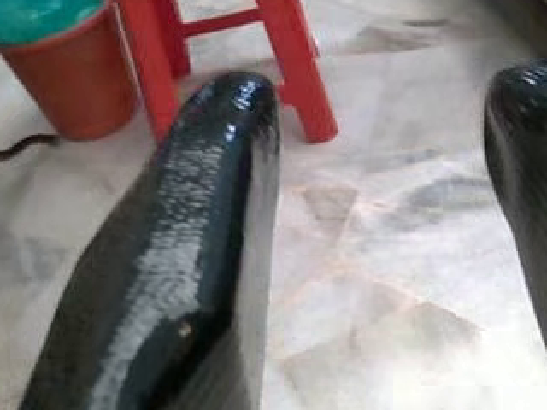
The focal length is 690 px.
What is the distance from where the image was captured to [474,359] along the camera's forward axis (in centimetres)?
84.8

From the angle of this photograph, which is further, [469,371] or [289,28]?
[289,28]

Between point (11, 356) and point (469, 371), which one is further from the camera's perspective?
point (11, 356)

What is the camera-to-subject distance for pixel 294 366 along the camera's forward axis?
2.979 feet

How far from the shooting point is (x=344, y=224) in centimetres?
104.0

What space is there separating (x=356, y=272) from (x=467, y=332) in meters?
0.18

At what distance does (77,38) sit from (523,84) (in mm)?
1190

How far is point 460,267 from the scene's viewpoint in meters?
0.94

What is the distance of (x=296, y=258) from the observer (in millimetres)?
1019

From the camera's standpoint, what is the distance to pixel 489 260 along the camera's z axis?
93.1 centimetres

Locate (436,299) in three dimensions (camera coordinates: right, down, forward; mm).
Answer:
(215, 123, 914)

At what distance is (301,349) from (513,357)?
0.868ft

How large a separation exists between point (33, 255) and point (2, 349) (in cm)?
17.6

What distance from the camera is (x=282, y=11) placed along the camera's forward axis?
103.2 cm

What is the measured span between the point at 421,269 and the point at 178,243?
0.92 m

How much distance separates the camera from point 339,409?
0.86 m

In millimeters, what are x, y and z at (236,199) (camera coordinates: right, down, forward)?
(-3, -1, 65)

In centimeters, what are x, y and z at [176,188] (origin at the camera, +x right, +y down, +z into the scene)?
(-0.9, -0.2, 6.5)

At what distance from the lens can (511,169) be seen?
87mm

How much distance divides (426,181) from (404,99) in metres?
0.21
